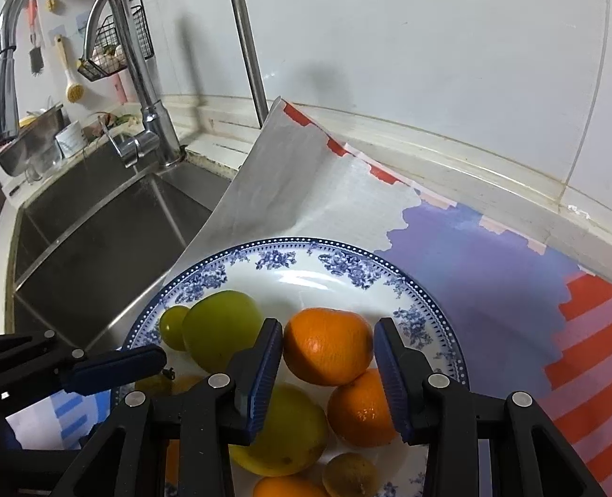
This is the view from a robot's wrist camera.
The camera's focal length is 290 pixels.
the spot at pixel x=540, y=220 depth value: 0.174 m
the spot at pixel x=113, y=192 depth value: 0.406 m
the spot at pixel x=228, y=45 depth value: 0.304 m
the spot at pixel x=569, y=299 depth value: 0.151 m
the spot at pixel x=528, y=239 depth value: 0.187 m
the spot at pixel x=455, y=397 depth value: 0.066 m
